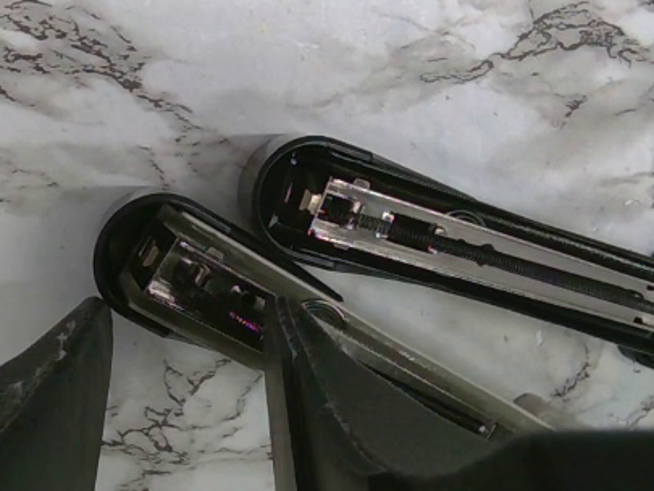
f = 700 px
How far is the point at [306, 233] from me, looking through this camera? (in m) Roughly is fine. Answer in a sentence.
The camera is separated from the point at [306, 233] by 0.15 meters.
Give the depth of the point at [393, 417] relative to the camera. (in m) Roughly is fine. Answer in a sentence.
The estimated depth of the point at [393, 417] from the camera is 0.09 meters.
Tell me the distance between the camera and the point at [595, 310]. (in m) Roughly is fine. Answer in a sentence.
The point at [595, 310] has a depth from the camera of 0.19 meters.
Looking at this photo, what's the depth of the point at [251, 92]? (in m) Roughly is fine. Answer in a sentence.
The z-distance from the camera to the point at [251, 92] is 0.16 meters.
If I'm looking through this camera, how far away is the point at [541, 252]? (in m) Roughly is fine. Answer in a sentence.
Along the camera's viewing axis, the point at [541, 252] is 0.18 meters out.
